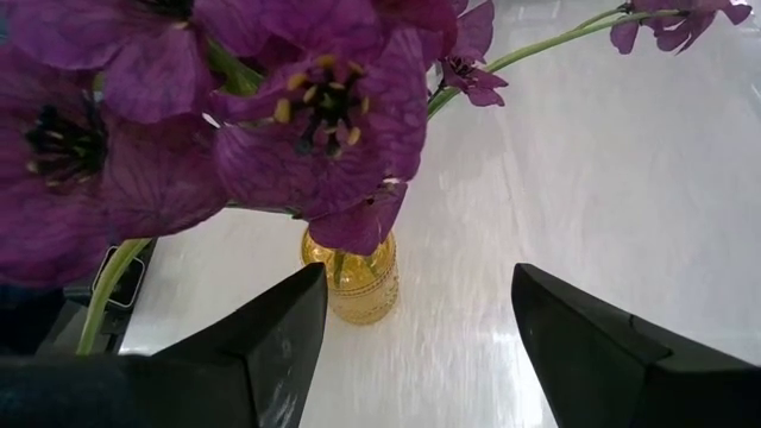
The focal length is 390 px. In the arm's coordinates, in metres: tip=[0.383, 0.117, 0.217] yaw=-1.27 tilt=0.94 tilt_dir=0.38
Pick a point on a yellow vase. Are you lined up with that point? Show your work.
Yellow vase: pixel (346, 279)
Where the gripper would land if lowered vertically: (422, 281)
Gap right in the image ≈ -0.049 m
Gap up in the image ≈ 0.056 m
Image right, in the arm's axes = (cos(yaw), sin(yaw)) = (cos(-1.27), sin(-1.27)) = (0.296, -0.955)
Image up, in the arm's axes = (-sin(yaw), cos(yaw)) = (0.955, 0.296)
Move = gap right × image right + gap up × image up = -0.049 × (0.296, -0.955) + 0.056 × (0.955, 0.296) = (0.039, 0.063) m
Goal = tip + move = (0.383, 0.117) + (0.039, 0.063) = (0.422, 0.180) m
Distance to move = √(0.039² + 0.063²) = 0.074 m
Lined up (within 0.02 m)? 0.074 ≥ 0.02, so no
